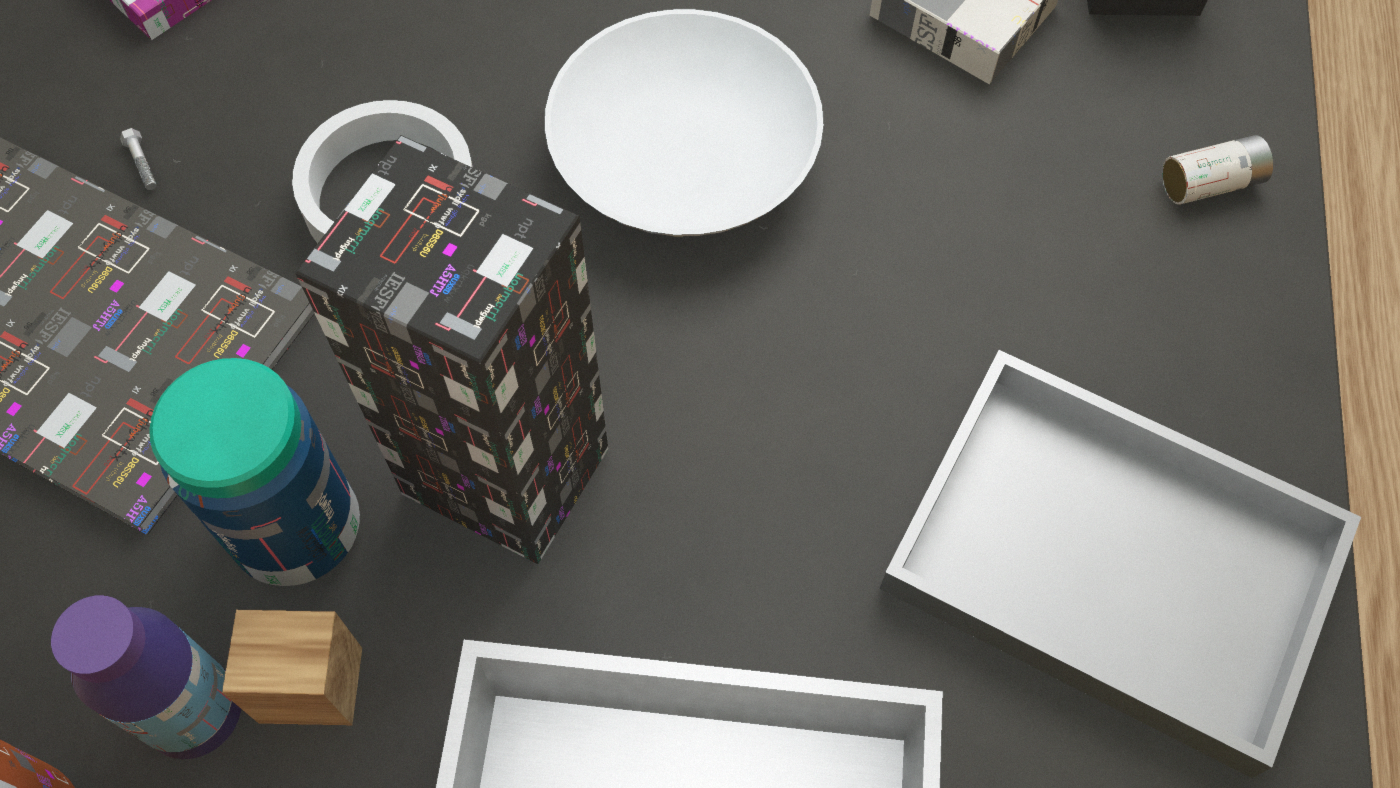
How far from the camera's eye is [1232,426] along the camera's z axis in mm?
691

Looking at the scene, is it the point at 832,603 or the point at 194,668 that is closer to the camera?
the point at 194,668

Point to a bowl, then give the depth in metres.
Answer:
(683, 122), 0.766 metres

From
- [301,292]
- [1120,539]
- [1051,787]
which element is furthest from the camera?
[301,292]

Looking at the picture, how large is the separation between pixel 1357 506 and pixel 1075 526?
120.2 centimetres

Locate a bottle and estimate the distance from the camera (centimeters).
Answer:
(145, 676), 53.6 centimeters

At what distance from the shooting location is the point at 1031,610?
0.65 metres

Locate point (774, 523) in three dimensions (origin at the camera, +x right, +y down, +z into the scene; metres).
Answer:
(0.036, 0.062, 0.667)

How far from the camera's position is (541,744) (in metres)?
0.62

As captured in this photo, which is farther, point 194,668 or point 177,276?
point 177,276

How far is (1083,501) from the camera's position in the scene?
26.36 inches

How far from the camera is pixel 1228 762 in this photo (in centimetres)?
61.4

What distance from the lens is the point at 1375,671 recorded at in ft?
5.25

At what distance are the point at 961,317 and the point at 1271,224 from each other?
7.08 inches

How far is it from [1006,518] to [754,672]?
0.550 ft

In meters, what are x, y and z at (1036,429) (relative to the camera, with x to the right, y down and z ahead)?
(0.165, 0.017, 0.686)

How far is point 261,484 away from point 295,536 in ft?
0.17

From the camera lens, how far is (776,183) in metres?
0.74

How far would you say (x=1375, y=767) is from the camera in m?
1.55
